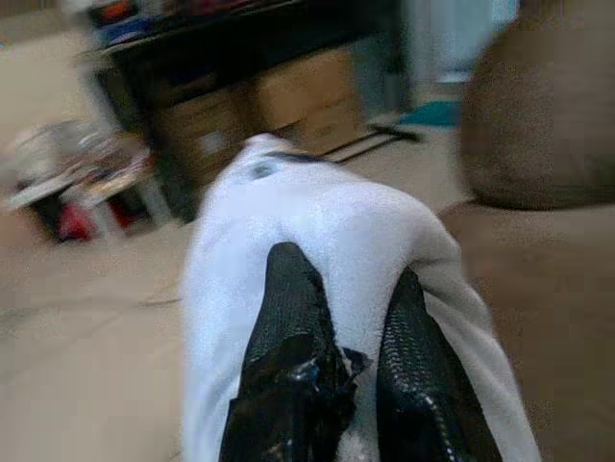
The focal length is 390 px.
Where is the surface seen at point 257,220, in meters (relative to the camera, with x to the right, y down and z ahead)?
(-0.014, -0.002, 0.107)

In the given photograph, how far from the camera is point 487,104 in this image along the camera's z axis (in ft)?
1.725

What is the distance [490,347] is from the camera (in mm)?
110

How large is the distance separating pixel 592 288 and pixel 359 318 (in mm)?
420

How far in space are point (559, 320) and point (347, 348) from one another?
37.8 cm

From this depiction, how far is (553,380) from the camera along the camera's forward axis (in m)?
0.317

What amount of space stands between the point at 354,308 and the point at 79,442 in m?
1.031

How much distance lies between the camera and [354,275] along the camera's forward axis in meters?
0.067

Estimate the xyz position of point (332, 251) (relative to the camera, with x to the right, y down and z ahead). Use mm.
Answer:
(4, 4, 71)

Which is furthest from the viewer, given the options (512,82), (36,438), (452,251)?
(36,438)

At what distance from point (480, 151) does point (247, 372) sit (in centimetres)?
56.8

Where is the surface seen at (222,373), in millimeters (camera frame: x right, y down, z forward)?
(-24, 40, 108)

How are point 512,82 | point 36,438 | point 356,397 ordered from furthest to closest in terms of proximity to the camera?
point 36,438
point 512,82
point 356,397

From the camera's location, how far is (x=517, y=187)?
21.61 inches

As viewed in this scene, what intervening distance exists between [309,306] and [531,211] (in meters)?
0.585

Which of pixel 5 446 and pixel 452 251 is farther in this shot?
pixel 5 446

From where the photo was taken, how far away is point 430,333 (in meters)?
0.063

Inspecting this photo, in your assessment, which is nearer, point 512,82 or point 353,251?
point 353,251

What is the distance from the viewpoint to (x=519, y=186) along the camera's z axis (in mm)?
548

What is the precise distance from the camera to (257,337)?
0.210 feet

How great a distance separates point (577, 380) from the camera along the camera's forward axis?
12.25 inches

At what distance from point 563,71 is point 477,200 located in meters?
0.205
